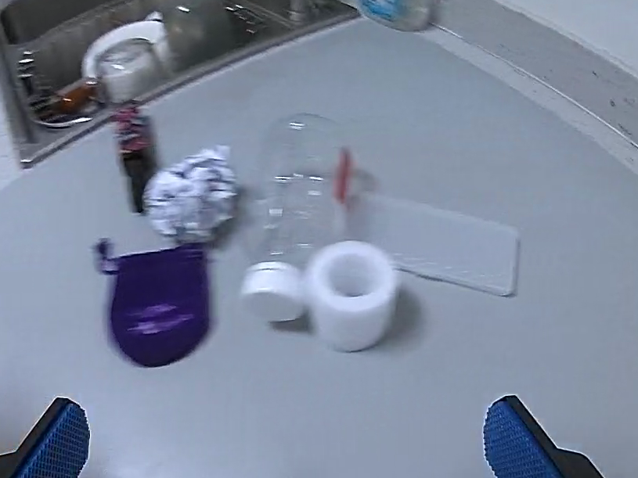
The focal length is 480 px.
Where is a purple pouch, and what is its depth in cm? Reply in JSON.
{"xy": [158, 310], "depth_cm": 27.5}
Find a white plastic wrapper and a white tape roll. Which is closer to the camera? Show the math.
White plastic wrapper: at (189, 198), depth ≈ 28.1 cm
White tape roll: at (350, 279), depth ≈ 24.0 cm
Depths: 24.0 < 28.1
Closer to the camera: white tape roll
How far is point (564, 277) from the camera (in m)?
0.27
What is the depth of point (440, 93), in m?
0.39
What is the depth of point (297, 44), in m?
0.46
